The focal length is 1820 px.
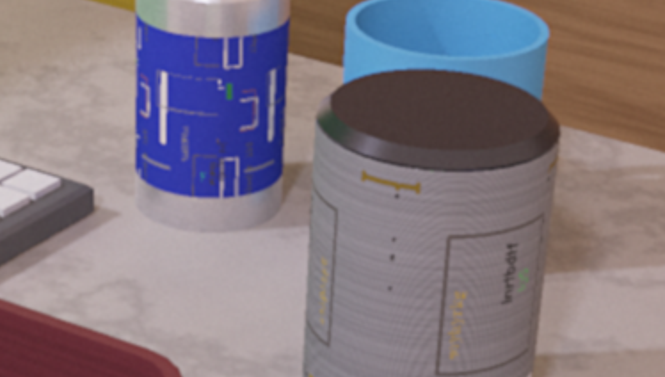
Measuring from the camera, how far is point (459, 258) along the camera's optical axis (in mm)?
531

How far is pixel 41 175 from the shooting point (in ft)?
2.348

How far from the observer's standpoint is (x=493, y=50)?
71.9 cm

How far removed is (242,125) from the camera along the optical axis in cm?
69.9

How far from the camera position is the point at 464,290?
1.758 ft

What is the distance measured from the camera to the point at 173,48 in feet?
2.252

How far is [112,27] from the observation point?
92.7cm

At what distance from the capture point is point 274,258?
2.288ft

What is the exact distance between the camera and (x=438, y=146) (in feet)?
1.715

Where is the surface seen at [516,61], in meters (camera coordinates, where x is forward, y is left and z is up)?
(0.660, -0.066, 0.046)
